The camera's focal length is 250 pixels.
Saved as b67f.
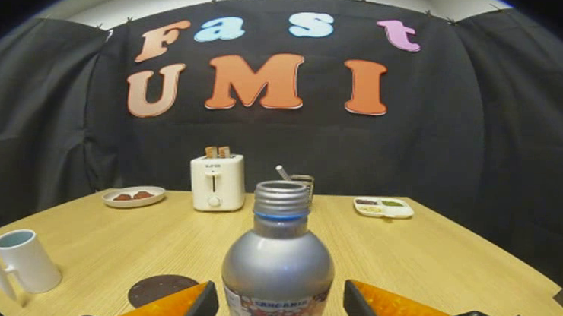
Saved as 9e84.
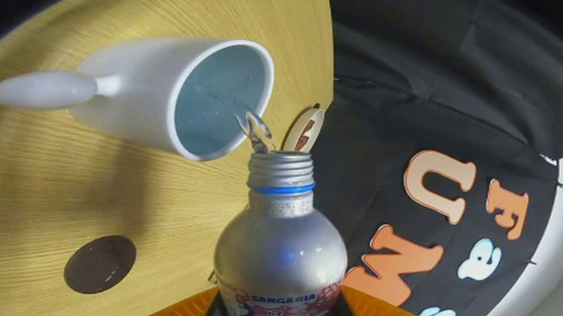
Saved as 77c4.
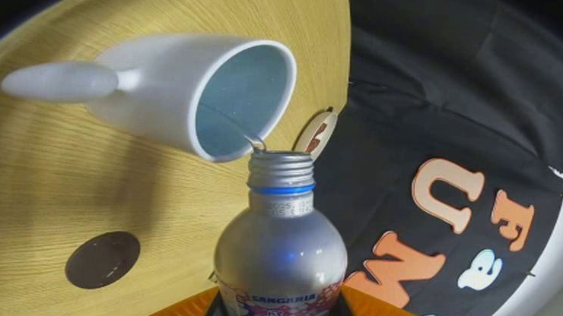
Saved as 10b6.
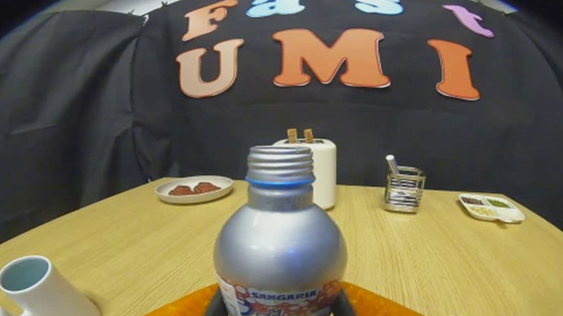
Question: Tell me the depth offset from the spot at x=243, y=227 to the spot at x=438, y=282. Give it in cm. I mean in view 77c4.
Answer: 59.2 centimetres

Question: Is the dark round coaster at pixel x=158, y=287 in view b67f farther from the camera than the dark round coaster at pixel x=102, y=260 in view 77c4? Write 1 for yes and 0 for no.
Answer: 1

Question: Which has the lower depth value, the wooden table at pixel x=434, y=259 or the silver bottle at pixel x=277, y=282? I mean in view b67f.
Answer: The silver bottle

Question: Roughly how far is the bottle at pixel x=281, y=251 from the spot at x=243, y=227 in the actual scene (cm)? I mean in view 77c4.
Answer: 2.2 centimetres

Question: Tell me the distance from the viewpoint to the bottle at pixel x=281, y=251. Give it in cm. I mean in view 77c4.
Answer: 9.3 centimetres

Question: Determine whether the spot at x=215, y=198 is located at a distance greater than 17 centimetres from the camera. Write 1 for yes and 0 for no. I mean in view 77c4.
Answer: 1

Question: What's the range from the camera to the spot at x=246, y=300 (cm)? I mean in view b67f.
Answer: 12.6 centimetres

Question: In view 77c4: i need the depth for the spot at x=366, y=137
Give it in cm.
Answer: 86.8 centimetres

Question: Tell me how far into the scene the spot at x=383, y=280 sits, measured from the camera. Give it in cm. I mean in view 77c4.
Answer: 74.2 centimetres

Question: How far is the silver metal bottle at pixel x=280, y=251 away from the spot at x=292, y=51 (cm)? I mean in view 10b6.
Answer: 88.1 centimetres

